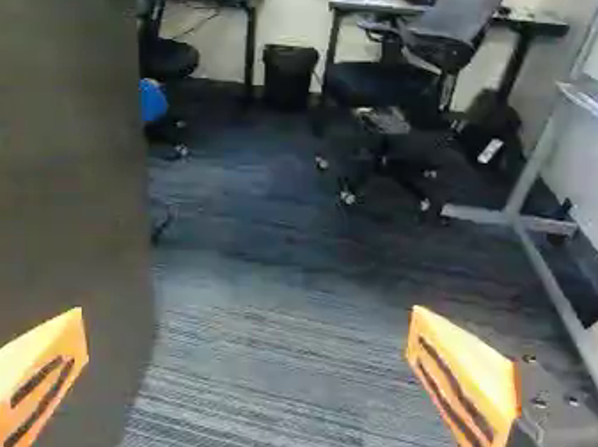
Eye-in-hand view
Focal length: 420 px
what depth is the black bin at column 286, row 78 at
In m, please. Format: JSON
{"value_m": 2.90}
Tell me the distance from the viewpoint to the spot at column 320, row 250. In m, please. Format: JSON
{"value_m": 1.72}
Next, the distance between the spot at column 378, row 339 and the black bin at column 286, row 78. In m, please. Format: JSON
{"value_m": 2.05}
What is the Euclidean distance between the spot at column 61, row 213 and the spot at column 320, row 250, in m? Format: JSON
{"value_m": 1.25}
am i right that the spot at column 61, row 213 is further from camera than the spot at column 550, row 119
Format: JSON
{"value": false}
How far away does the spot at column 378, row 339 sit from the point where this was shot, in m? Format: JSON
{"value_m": 1.39}
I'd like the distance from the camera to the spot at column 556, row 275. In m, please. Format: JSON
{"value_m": 1.81}
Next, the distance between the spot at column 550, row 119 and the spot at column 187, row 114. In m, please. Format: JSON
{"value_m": 1.99}
